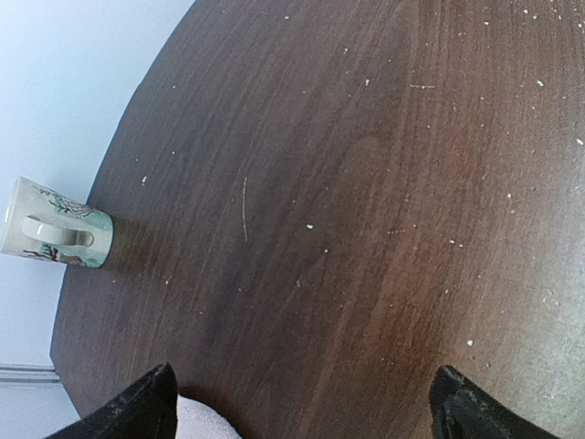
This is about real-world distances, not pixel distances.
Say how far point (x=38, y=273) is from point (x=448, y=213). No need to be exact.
22 inches
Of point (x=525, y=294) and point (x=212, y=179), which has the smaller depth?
Point (x=525, y=294)
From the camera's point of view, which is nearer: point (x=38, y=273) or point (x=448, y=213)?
Point (x=448, y=213)
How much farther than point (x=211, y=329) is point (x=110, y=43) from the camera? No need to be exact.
6 inches
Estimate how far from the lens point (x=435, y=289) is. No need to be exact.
6 inches
